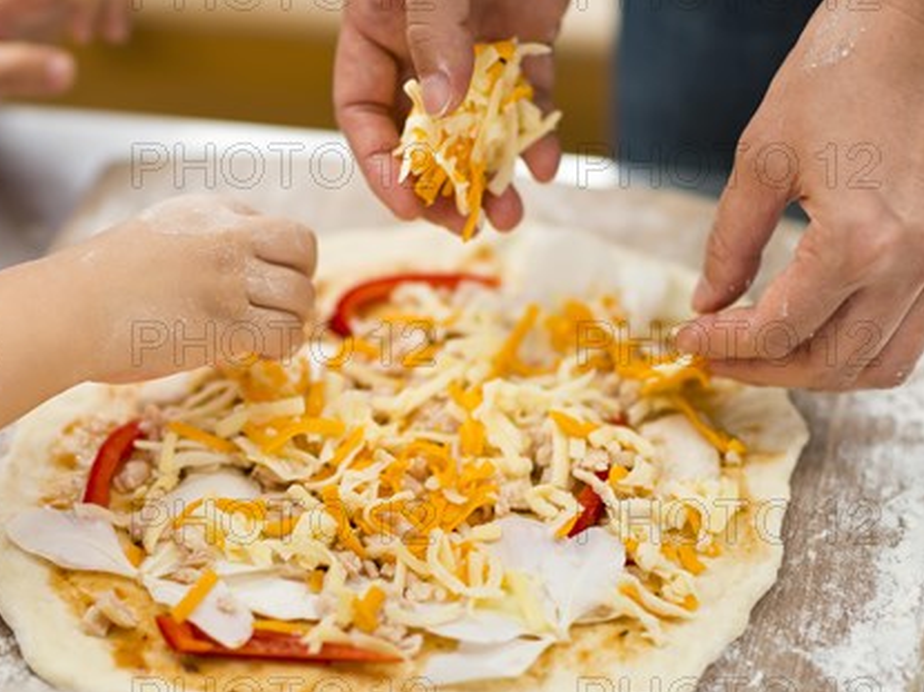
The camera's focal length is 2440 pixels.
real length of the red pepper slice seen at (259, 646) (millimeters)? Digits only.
86

